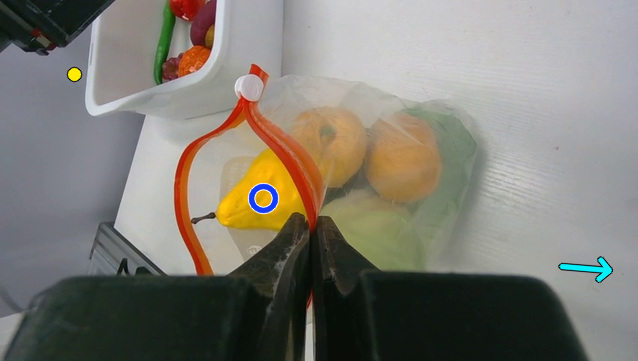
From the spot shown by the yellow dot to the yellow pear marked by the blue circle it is 577 mm.
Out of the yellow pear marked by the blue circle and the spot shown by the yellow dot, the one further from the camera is the spot shown by the yellow dot.
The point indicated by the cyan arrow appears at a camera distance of 271 mm.
